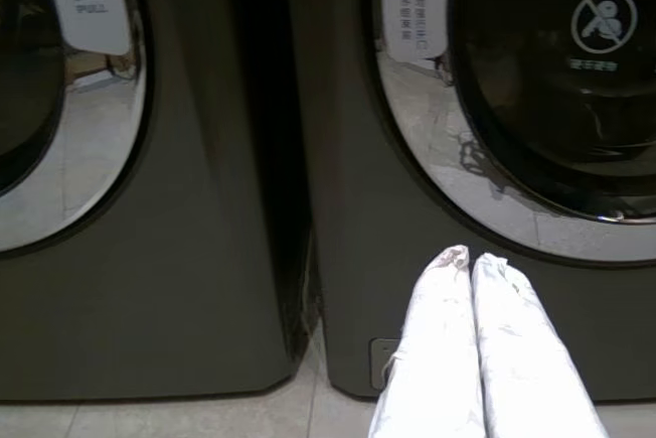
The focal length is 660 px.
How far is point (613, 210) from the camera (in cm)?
68.4
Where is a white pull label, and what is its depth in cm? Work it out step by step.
Position in the image: (425, 25)
Opposite edges: (382, 5), (446, 5)
Apparent span = 446 − 382 = 64 px
Physical span ≈ 5.0 cm
Distance from the camera = focal length × physical span / apparent span = 660 × 5.0 / 64 = 51.6 cm
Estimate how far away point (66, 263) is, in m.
0.73
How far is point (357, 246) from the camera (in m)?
0.72
